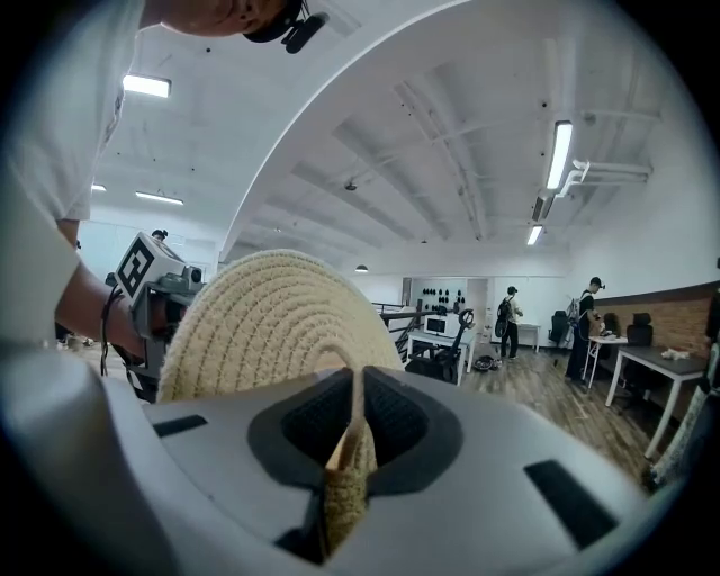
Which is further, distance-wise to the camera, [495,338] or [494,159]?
[495,338]

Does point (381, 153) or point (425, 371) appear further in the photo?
point (381, 153)

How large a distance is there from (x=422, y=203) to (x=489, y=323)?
4.193 metres

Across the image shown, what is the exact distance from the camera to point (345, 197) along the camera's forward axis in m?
3.841

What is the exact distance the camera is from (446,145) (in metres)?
1.797

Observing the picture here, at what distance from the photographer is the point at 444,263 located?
5497 mm

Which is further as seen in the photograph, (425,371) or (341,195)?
(341,195)

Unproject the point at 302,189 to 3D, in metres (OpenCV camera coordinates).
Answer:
(-1.342, -2.282, 3.605)

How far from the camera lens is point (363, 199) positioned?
410.3cm

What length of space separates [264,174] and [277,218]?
4160 mm

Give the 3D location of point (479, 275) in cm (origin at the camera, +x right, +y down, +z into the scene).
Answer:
(392.1, -34.2, 481.0)

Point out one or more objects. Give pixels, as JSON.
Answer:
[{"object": "lid", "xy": [275, 326]}]

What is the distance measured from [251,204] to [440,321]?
2.728 meters

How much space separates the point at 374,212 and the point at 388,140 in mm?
2374

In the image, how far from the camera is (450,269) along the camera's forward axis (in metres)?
5.392

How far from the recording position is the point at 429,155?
2305 mm

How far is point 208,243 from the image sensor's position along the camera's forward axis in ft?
12.846

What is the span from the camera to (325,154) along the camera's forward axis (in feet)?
8.503
